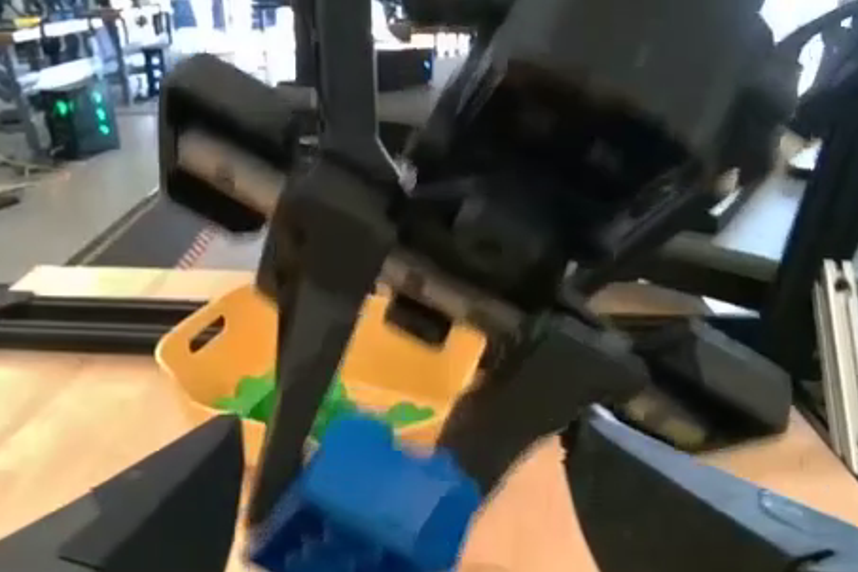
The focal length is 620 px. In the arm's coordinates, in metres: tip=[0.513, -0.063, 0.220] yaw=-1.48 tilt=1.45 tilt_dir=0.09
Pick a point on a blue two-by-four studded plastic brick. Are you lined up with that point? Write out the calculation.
Blue two-by-four studded plastic brick: pixel (360, 535)
Where the gripper would land, going straight down: (400, 509)
Gap right in the picture ≈ -0.007 m
Gap up in the picture ≈ -0.003 m
Picture right, in the arm's axes = (cos(yaw), sin(yaw)) = (cos(-1.48), sin(-1.48)) = (0.091, -0.996)
Picture up, in the arm's axes = (-sin(yaw), cos(yaw)) = (0.996, 0.091)
Move = gap right × picture right + gap up × picture up = -0.007 × (0.091, -0.996) + (-0.003) × (0.996, 0.091) = (-0.004, 0.007) m
Goal = tip + move = (0.513, -0.063) + (-0.004, 0.007) = (0.509, -0.056) m
Distance to move = √((-0.004)² + 0.007²) = 0.008 m
Lined up (within 0.02 m)? 0.008 < 0.02, so yes
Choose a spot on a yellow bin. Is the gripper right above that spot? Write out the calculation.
Yellow bin: pixel (398, 372)
Where the gripper would land, going straight down: (400, 509)
Gap right in the picture ≈ 0.029 m
Gap up in the picture ≈ 0.331 m
Picture right, in the arm's axes = (cos(yaw), sin(yaw)) = (cos(-1.48), sin(-1.48)) = (0.091, -0.996)
Picture up, in the arm's axes = (-sin(yaw), cos(yaw)) = (0.996, 0.091)
Move = gap right × picture right + gap up × picture up = 0.029 × (0.091, -0.996) + 0.331 × (0.996, 0.091) = (0.332, 0.001) m
Goal = tip + move = (0.513, -0.063) + (0.332, 0.001) = (0.845, -0.062) m
Distance to move = √(0.332² + 0.001²) = 0.332 m
Lined up (within 0.02 m)? 0.332 ≥ 0.02, so no
